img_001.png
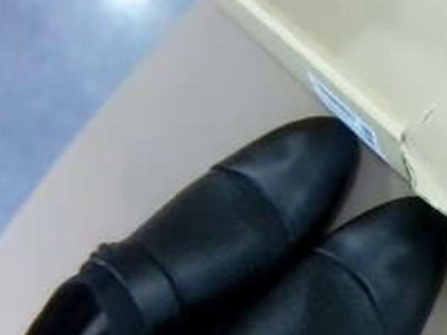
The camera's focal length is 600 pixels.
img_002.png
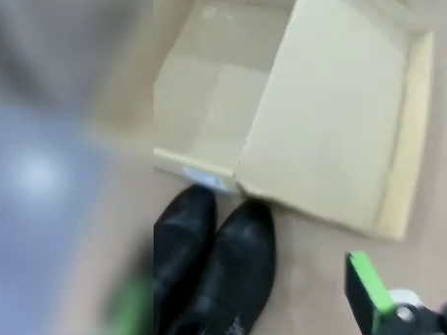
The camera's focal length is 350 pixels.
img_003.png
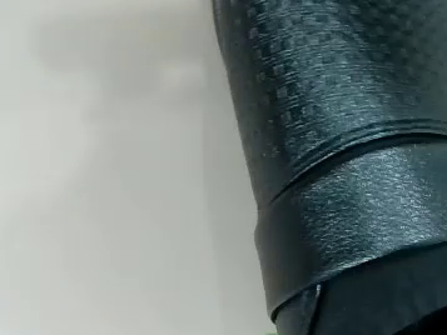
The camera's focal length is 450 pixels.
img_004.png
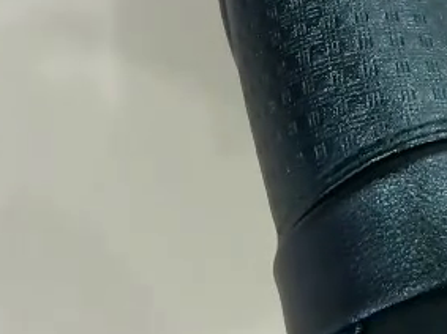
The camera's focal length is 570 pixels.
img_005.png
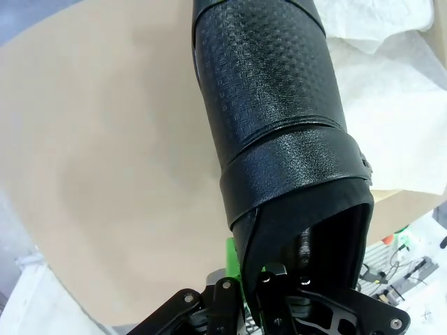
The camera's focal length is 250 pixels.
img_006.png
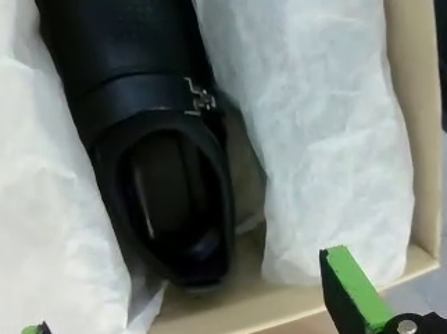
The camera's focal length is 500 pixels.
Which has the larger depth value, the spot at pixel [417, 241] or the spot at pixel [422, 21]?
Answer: The spot at pixel [417, 241].
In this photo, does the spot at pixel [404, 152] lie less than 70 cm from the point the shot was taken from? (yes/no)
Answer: Yes.
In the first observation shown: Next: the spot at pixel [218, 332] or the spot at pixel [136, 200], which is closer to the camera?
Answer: The spot at pixel [218, 332].
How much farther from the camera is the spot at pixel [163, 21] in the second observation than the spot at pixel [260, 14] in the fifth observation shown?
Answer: 41.7 cm.
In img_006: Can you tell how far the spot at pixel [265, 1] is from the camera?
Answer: 23.3 cm.
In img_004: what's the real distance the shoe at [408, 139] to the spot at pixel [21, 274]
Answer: 27.3 cm.
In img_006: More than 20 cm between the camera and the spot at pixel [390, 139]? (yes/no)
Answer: Yes.
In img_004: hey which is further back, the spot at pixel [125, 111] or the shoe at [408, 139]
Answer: The spot at pixel [125, 111].
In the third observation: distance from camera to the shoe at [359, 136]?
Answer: 9.9 cm.
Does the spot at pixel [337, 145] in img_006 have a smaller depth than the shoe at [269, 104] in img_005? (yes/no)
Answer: No.
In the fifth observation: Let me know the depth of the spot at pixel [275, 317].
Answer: 8.2 cm.
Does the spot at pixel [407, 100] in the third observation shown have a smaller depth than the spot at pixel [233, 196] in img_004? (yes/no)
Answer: Yes.
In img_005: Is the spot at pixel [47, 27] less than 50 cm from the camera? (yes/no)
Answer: Yes.
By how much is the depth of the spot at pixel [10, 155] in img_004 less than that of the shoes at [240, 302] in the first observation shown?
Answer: 4.7 cm.
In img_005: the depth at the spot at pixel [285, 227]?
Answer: 9.3 cm.
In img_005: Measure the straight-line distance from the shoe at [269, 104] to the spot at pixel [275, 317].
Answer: 8.4 cm.
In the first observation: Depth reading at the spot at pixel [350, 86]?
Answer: 27.0 cm.
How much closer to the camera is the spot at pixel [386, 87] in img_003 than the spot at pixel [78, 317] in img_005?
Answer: 36.2 cm.
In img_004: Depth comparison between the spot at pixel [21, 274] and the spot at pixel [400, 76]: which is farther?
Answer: The spot at pixel [21, 274].
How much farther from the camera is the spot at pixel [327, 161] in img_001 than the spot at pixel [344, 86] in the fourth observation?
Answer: 25.6 cm.
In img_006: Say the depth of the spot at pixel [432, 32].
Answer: 26.1 cm.
